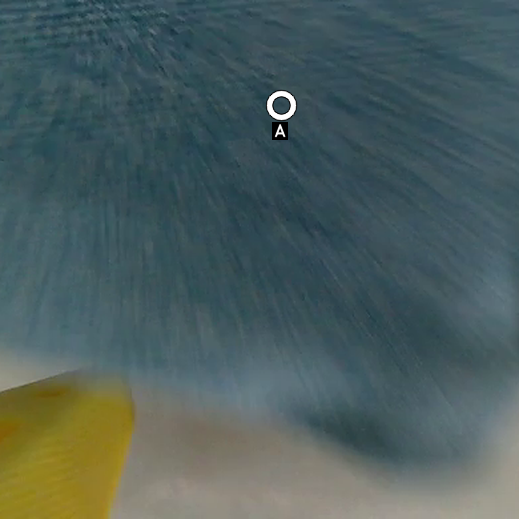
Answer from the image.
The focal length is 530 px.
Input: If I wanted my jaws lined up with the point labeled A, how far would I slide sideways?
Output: About 12 millimetres left.
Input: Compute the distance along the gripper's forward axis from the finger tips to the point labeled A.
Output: 55 millimetres.
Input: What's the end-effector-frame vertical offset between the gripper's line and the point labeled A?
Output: 38 millimetres up in the wrist view.
